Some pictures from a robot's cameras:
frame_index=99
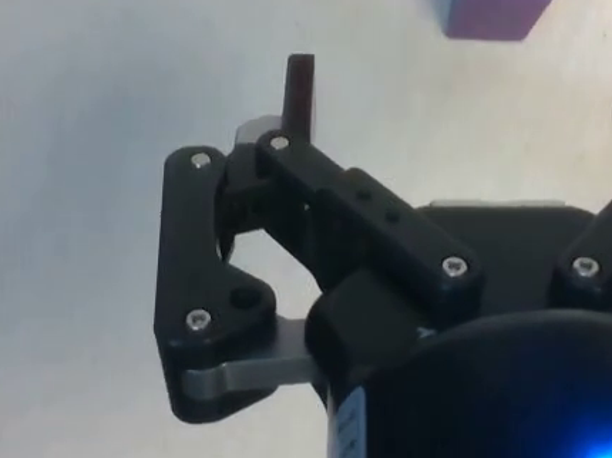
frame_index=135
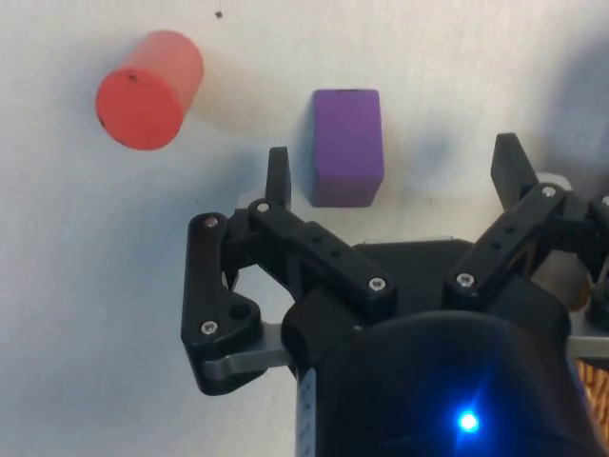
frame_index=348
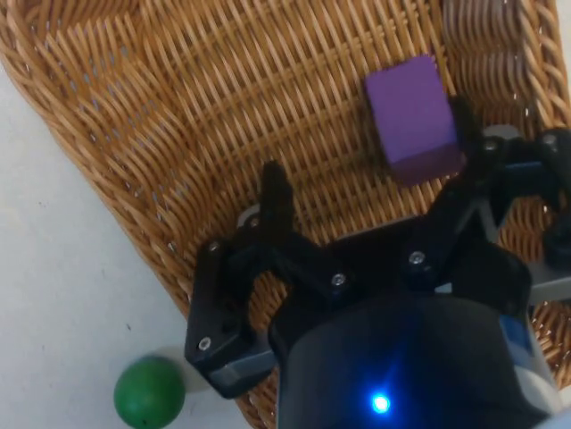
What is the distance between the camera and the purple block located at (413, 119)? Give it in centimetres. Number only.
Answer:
23.1
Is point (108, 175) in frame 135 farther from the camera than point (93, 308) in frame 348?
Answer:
No.
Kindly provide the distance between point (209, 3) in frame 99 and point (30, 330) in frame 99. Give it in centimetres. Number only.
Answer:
19.1
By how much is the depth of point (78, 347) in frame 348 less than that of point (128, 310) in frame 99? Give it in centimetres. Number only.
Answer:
5.5
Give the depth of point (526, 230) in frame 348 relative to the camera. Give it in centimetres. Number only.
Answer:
25.3
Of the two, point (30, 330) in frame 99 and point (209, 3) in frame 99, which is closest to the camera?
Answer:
point (209, 3) in frame 99
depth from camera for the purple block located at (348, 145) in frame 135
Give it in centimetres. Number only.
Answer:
24.5
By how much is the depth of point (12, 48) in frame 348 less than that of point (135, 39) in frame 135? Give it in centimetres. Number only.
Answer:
4.0
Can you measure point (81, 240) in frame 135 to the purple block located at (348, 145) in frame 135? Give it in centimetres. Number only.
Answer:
14.2
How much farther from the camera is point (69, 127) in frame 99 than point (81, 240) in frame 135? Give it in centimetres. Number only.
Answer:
5.9
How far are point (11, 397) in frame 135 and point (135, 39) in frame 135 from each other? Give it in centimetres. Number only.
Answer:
22.4
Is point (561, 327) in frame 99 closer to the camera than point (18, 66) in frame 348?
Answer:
Yes.
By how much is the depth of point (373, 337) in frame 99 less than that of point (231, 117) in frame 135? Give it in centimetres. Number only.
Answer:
12.7
